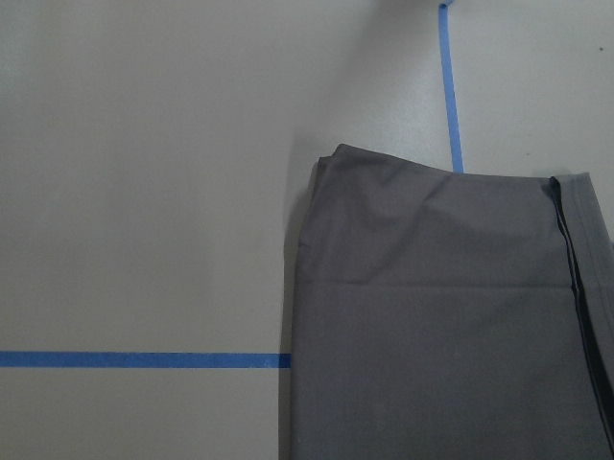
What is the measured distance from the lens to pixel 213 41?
38.3cm

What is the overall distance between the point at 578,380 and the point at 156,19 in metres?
0.458

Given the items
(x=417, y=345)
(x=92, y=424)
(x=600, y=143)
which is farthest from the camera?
(x=600, y=143)

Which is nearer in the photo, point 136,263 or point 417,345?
point 136,263

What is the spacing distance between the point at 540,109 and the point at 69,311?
44.5 cm

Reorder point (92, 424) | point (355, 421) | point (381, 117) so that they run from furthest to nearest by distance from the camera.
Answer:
point (381, 117), point (355, 421), point (92, 424)

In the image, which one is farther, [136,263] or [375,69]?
[375,69]

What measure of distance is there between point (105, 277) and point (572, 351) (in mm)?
367

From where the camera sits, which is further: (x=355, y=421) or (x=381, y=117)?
(x=381, y=117)

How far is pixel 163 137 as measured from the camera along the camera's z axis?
34.9 centimetres

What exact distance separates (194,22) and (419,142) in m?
0.222

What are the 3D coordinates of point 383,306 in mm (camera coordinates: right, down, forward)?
(58, 56, 342)

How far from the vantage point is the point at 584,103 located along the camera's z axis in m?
0.447

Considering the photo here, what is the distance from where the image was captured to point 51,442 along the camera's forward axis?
0.276m

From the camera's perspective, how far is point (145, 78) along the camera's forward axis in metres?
0.360

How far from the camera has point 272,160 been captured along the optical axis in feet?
1.186

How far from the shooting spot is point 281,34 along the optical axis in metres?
0.399

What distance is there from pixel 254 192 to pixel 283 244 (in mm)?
48

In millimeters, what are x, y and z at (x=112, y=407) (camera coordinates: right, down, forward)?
(-126, 114, 288)

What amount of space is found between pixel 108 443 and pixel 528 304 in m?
0.328

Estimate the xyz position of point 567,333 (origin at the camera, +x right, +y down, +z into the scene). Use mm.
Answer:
(214, 83, 367)

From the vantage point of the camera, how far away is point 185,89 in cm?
36.5

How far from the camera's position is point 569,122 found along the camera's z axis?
1.432ft
